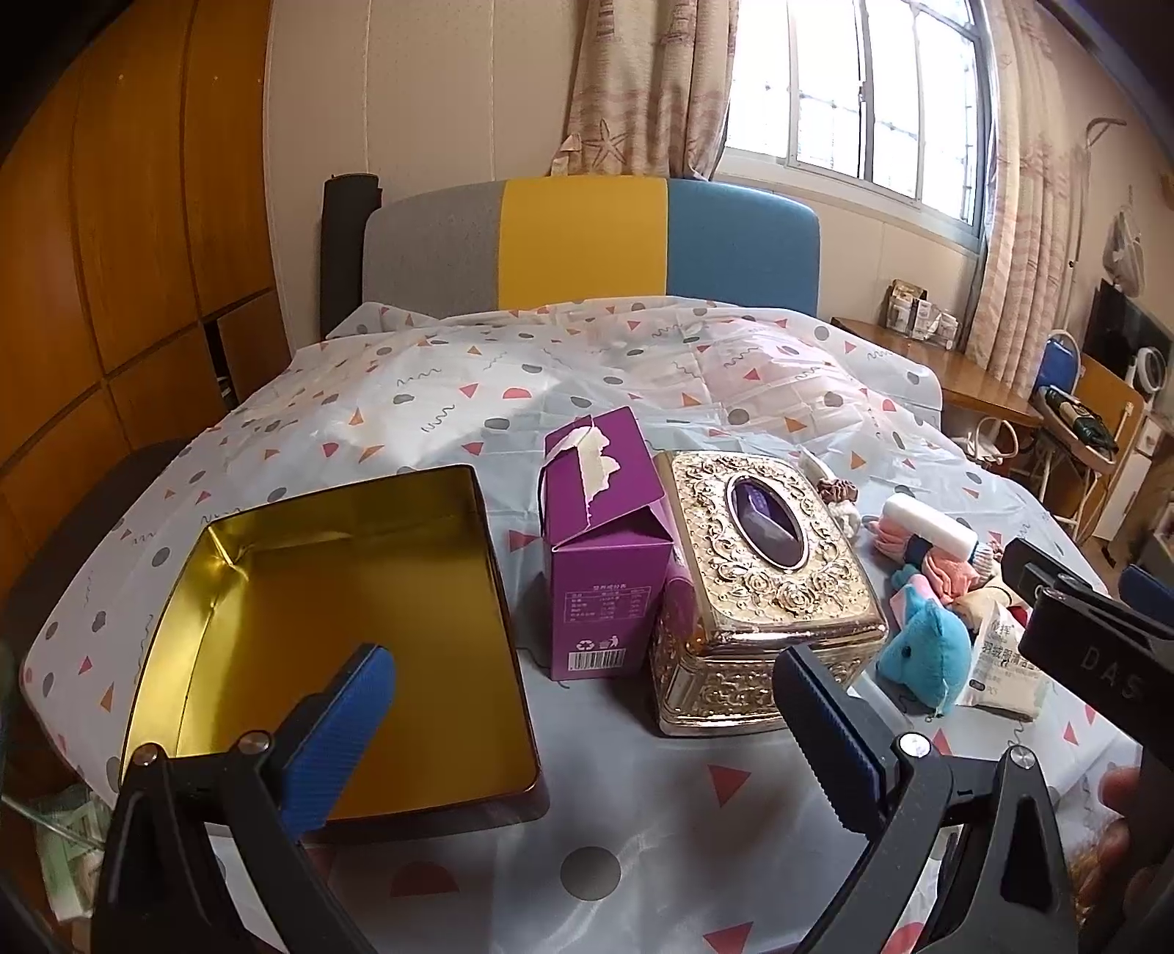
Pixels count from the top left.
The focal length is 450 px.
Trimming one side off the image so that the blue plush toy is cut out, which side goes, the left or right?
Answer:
right
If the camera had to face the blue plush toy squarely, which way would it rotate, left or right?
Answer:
right
